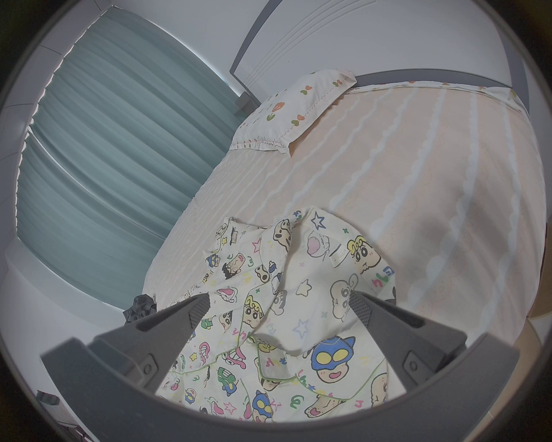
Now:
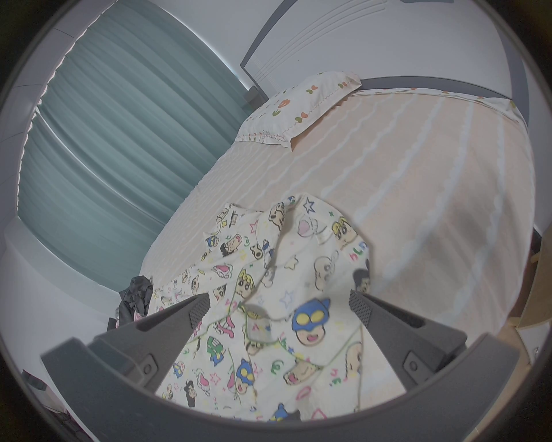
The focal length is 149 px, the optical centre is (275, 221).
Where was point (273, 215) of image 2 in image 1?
[279, 234]
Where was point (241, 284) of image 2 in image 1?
[248, 312]
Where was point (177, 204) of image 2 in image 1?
[175, 218]
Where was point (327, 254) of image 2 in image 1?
[343, 277]
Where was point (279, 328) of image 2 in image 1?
[296, 364]
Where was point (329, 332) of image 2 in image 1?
[353, 367]
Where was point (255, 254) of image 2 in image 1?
[261, 277]
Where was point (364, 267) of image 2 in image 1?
[391, 296]
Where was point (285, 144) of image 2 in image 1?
[283, 149]
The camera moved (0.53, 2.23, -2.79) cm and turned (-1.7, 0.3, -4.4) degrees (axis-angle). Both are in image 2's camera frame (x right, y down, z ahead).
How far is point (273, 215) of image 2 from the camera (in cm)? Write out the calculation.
In image 1: (279, 234)
Lens distortion: small
With the camera's turn undone = (279, 234) rotated by (1.7, -0.3, 4.4) degrees = (277, 230)
Disparity in y = 230 - 215 = 15 px
Pixels from centre = 230 - 221 = 9 px
Depth = (focal length × move down - pixels from centre × move ahead) / disparity = (149 × 2.23 - 9 × (-2.79)) / 15 = (332.27 - (-25.11)) / 15 = 357.38 / 15 = 23.8 cm
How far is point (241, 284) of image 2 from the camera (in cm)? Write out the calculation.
In image 1: (248, 312)
Lens distortion: too large to triangulate
Depth by eye ≈ 22.8 cm
